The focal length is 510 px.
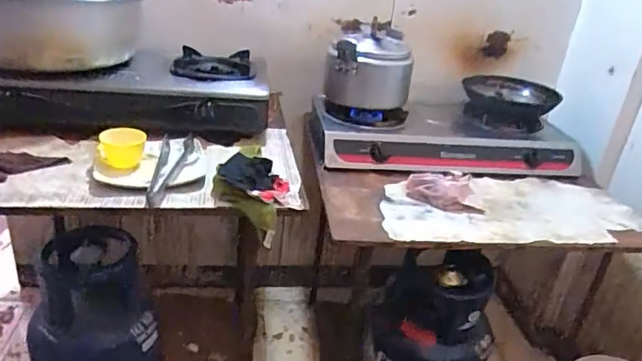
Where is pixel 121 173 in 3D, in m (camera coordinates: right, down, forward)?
(-0.388, -0.013, 0.986)

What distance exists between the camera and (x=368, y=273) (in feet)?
6.088

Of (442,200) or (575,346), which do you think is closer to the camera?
(442,200)

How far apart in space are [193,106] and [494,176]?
2.513 feet

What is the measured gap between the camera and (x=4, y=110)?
3.757ft

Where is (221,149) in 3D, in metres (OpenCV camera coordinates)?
(-0.234, -0.071, 1.188)

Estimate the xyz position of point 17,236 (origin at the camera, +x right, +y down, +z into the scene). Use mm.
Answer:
(-979, 180, 1639)

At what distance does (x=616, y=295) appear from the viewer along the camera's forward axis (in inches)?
53.88

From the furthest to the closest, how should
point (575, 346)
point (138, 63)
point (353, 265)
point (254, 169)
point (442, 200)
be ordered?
point (353, 265), point (575, 346), point (138, 63), point (442, 200), point (254, 169)

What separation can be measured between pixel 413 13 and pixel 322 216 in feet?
2.409

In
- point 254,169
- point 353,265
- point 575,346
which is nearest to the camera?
point 254,169

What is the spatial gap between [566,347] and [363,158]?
2.706ft

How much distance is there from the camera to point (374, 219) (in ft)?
3.449

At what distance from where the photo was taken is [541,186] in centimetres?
127.8

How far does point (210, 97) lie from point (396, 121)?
0.493m

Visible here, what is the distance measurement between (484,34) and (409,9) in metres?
0.252

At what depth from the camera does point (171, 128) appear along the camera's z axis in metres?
1.186

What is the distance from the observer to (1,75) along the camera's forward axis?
1127 mm

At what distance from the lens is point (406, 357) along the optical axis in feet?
3.989

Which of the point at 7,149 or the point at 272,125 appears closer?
the point at 7,149

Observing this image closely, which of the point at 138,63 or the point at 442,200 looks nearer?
the point at 442,200

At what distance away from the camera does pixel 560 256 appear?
63.57 inches

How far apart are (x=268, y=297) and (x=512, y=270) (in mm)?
846
